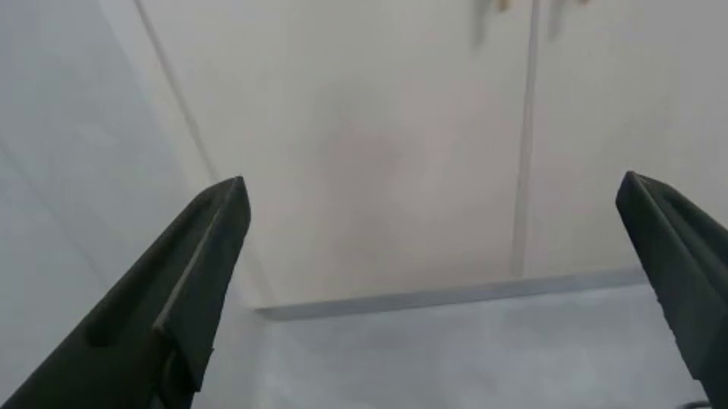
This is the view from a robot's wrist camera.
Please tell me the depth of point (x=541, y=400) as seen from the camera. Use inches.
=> 29 inches
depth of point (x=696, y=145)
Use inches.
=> 25 inches
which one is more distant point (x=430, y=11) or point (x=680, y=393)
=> point (x=680, y=393)
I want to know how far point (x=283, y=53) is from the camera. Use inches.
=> 21 inches
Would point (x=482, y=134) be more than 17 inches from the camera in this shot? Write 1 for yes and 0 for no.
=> 1
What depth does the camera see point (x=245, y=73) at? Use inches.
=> 21 inches
